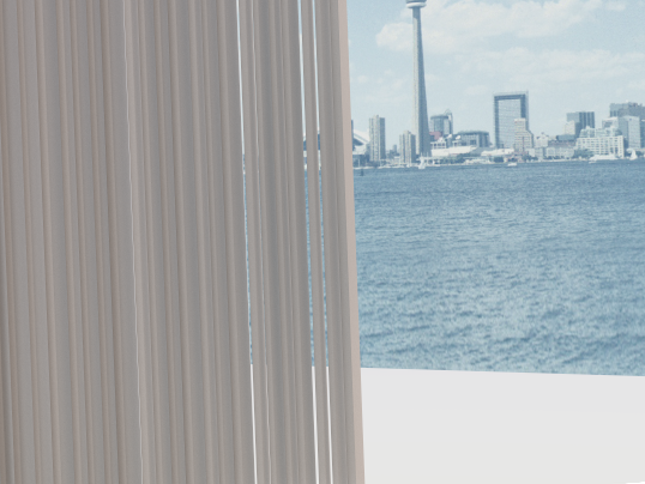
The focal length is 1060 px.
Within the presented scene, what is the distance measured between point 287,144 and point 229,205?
15 centimetres

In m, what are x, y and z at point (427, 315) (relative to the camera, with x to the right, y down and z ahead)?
(3.06, 2.16, 31.84)

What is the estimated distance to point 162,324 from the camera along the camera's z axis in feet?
6.27

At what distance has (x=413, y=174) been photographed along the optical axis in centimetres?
3167

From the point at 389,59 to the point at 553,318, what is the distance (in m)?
8.84

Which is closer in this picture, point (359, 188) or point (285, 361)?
point (285, 361)

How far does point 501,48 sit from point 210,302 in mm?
29762

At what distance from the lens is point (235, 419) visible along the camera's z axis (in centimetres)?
193

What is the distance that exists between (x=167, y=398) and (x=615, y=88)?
29500mm

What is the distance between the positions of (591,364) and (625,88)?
7.74 metres

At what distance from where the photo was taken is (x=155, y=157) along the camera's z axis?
189 cm

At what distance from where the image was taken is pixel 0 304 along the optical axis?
6.00 ft

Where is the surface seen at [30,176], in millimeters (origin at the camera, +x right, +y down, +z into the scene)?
(-511, -114, 1826)

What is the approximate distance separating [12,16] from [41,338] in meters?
0.57

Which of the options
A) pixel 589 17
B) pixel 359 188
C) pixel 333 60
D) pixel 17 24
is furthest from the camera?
pixel 359 188

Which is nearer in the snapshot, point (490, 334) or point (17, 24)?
point (17, 24)

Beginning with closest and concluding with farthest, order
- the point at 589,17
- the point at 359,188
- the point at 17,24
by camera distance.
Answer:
the point at 17,24 < the point at 589,17 < the point at 359,188

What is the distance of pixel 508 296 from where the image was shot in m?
31.1

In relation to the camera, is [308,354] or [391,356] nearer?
[308,354]

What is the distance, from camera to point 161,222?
6.28 feet

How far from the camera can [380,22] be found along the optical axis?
3163 centimetres

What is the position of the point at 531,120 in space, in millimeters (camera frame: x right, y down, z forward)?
(5906, -3463, 30571)

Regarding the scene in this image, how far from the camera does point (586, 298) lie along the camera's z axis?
30.5 m
